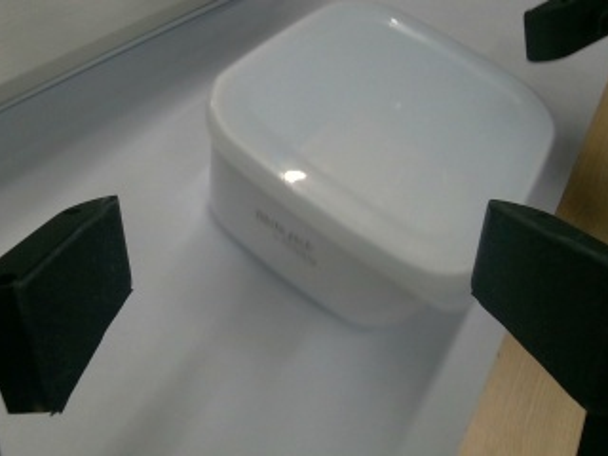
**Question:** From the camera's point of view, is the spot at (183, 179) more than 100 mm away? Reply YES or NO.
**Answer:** YES.

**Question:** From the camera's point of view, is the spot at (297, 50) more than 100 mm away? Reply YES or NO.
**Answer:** YES.

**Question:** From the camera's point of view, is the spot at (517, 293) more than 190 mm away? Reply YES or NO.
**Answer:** NO.

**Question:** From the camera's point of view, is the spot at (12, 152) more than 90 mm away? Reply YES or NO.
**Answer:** YES.

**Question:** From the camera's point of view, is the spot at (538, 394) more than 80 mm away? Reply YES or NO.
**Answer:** YES.

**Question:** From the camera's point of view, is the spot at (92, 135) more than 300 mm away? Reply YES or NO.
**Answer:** NO.

